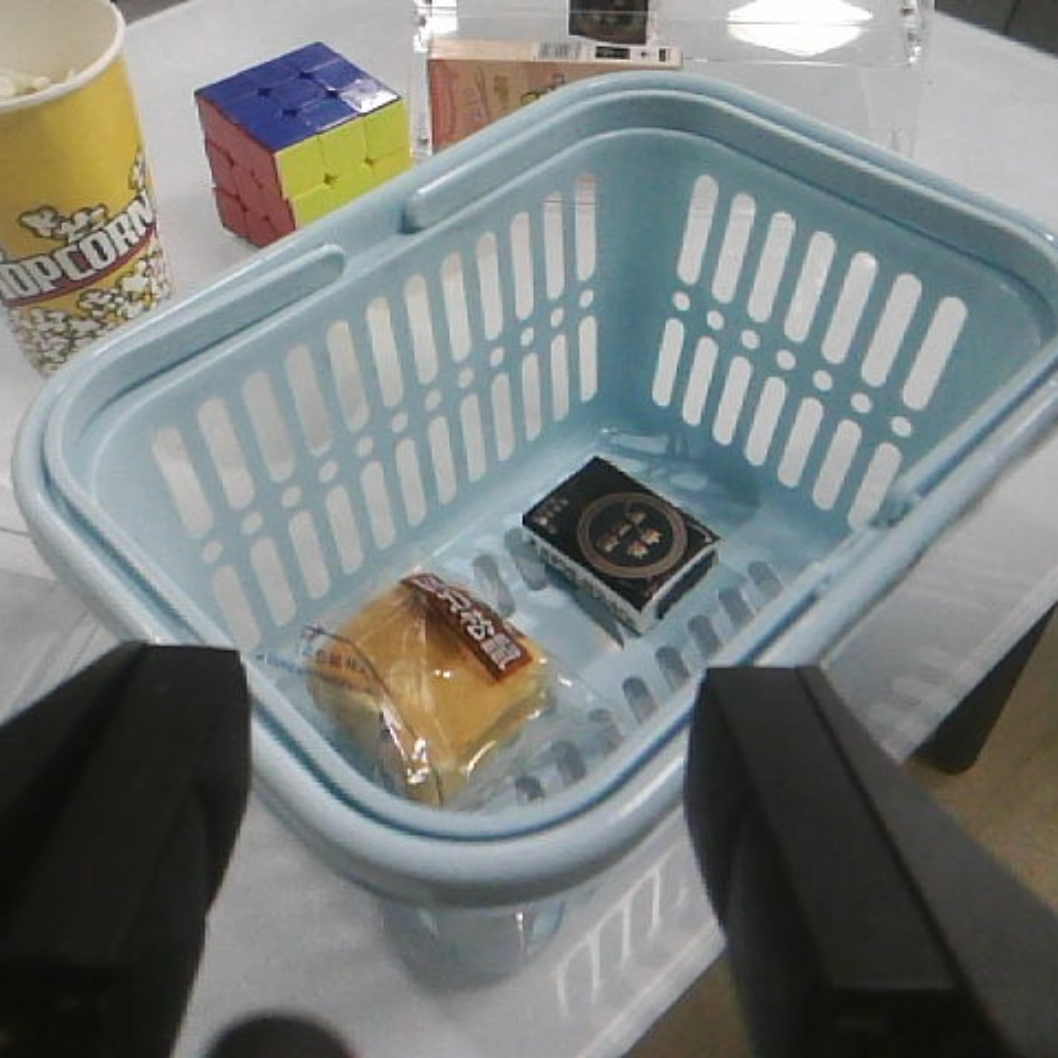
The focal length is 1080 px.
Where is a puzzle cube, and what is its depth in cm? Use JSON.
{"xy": [307, 133], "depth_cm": 59.7}
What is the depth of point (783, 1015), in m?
0.081
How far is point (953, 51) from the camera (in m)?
0.812
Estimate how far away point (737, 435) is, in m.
0.513
